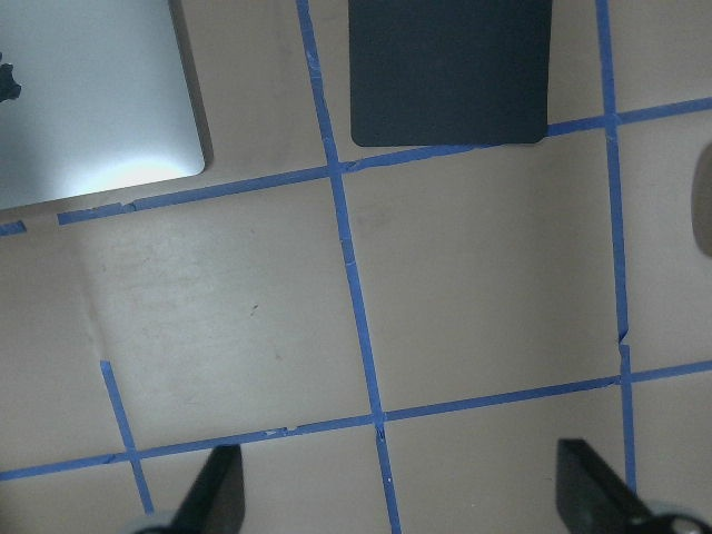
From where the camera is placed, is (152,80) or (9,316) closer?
(152,80)

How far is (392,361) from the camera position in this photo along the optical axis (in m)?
0.490

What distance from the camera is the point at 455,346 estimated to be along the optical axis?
486mm

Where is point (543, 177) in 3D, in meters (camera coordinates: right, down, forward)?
(0.161, -0.078, 0.451)

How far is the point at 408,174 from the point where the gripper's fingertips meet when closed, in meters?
0.324

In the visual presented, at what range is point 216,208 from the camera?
459 mm

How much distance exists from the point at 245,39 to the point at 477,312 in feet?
1.021

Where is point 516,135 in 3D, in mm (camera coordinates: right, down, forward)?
(135, -113, 441)

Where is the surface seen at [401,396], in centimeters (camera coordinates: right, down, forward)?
(4.1, 12.5, 49.8)

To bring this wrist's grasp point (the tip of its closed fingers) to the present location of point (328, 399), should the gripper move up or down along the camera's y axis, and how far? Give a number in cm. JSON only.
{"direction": "down", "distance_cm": 7.1}

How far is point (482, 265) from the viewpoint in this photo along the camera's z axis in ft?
1.538

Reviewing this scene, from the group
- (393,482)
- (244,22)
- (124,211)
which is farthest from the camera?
(393,482)

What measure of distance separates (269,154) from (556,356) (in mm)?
323

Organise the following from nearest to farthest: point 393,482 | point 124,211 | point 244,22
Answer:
point 244,22, point 124,211, point 393,482

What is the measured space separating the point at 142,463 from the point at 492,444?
34.8 centimetres

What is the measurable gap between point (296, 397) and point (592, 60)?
398 mm

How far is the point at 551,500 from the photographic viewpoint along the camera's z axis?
522mm

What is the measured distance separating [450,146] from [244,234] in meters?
0.197

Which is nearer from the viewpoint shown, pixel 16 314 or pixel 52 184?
pixel 52 184

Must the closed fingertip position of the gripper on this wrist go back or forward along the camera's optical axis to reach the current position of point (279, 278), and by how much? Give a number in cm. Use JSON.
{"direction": "forward", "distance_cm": 31.3}

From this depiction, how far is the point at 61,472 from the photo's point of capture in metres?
0.519

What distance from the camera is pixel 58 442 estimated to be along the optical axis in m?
0.512

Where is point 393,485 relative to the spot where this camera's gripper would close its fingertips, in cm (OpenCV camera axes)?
(2.3, 16.2, 36.0)

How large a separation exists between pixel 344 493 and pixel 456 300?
0.748 feet

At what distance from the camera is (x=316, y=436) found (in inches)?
20.02

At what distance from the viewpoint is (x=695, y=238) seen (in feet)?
1.514
